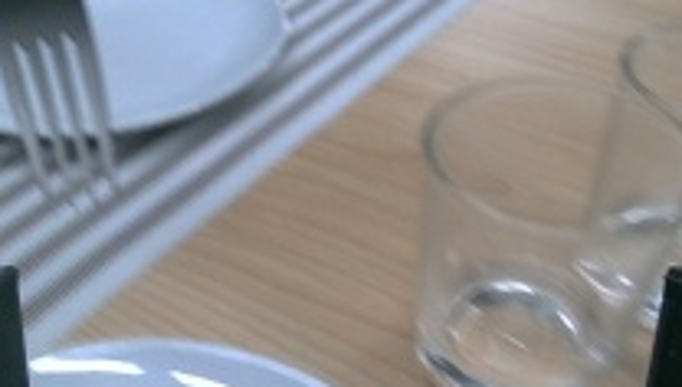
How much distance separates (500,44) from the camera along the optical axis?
42.3 centimetres

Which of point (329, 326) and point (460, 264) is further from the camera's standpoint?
point (329, 326)

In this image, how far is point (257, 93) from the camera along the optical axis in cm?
38.3

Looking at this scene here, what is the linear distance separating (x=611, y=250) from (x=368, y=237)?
0.432 ft

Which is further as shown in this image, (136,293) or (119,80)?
(119,80)

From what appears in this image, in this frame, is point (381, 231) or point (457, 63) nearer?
point (381, 231)

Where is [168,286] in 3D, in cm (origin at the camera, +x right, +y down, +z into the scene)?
(-6.7, 3.7, 27.2)

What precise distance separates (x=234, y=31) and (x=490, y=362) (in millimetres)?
279

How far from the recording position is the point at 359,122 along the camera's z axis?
360mm

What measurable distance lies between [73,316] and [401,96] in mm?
203

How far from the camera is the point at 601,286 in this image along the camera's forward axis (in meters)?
0.183

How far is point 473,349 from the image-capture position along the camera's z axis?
0.684 feet

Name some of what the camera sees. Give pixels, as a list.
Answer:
- fork (40, 40)

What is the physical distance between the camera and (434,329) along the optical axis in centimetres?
22.1

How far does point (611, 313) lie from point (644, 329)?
7.3 cm

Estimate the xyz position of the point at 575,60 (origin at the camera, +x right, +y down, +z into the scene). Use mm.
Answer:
(126, -71, 407)

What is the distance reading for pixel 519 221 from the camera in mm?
173

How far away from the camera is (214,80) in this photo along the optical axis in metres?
0.384
